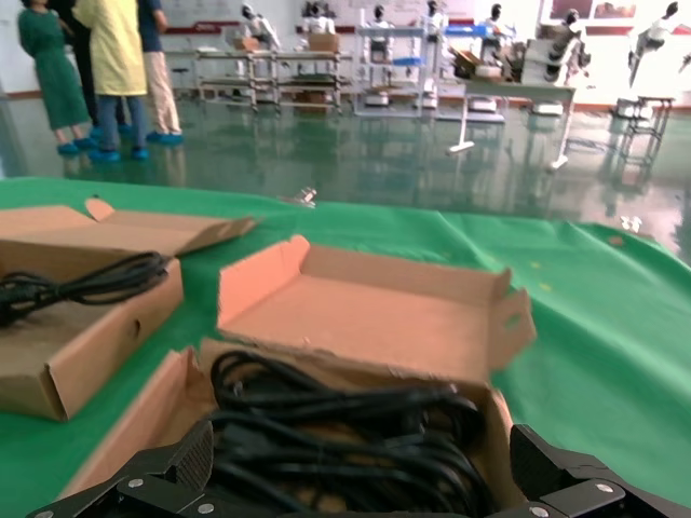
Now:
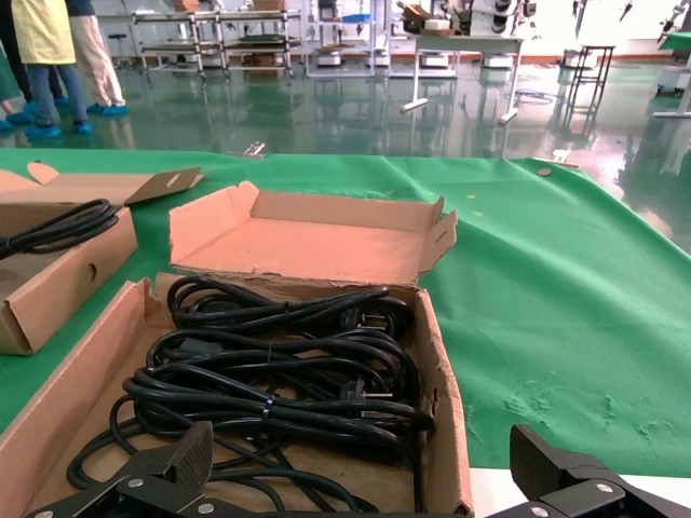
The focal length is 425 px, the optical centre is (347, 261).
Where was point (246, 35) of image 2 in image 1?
[299, 73]
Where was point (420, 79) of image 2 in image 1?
[467, 122]
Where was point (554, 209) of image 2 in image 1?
[631, 288]
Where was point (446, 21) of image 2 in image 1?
[497, 68]
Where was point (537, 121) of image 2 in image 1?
[586, 169]
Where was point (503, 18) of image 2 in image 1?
[556, 68]
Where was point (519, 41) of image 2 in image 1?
[572, 90]
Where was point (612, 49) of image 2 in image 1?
[670, 101]
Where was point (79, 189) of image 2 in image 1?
[131, 229]
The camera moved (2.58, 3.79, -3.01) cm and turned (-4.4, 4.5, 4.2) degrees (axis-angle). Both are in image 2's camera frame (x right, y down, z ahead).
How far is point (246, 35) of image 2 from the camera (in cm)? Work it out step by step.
Same point in image 1: (299, 73)
Lens distortion: small
Corrected for the turn = (299, 73) rotated by (4.4, -4.5, -4.2) degrees = (247, 35)
Disparity in x = 247 − 246 = 1 px, too small to triangulate
Estimated depth ≈ 500.3 cm
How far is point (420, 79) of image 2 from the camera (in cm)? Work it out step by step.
Same point in image 1: (467, 122)
Lens distortion: small
Corrected for the turn = (467, 122) rotated by (4.4, -4.5, -4.2) degrees = (423, 80)
Disparity in x = 423 − 420 = 3 px, too small to triangulate
Estimated depth ≈ 451.1 cm
